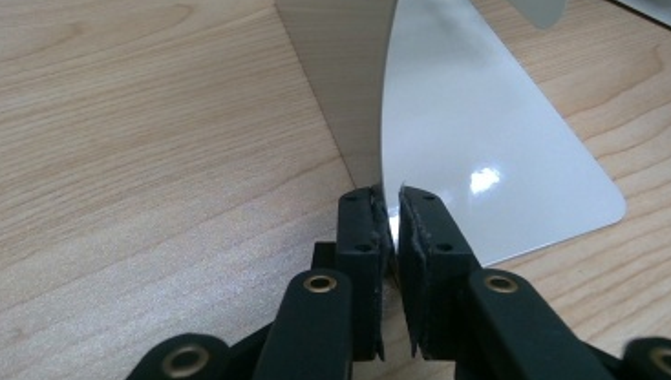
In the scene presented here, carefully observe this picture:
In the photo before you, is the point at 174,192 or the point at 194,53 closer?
the point at 174,192

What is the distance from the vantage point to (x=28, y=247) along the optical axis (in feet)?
0.353

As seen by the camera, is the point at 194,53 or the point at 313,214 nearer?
the point at 313,214

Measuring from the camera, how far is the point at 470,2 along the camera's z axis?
0.183m

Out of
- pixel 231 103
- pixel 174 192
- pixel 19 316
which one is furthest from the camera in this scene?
pixel 231 103

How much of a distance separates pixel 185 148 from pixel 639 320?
5.63 inches

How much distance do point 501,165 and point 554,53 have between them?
73 millimetres

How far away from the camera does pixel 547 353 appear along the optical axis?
0.051 m

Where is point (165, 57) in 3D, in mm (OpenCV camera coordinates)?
(-63, -49, 150)

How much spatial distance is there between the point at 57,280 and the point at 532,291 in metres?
0.112

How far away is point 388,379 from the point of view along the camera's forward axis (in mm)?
95

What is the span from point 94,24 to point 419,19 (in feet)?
0.434

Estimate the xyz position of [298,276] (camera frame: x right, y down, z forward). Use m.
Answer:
(-0.006, 0.016, 0.071)

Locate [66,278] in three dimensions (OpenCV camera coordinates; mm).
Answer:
(-69, 23, 104)

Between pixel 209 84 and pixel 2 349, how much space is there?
96 millimetres

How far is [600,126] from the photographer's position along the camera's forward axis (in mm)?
146

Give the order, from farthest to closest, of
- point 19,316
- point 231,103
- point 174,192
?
point 231,103 → point 174,192 → point 19,316

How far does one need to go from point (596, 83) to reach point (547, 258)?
0.090 m

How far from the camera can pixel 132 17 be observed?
0.531ft

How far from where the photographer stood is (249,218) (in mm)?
116

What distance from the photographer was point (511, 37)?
0.173 meters

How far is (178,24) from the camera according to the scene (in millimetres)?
161
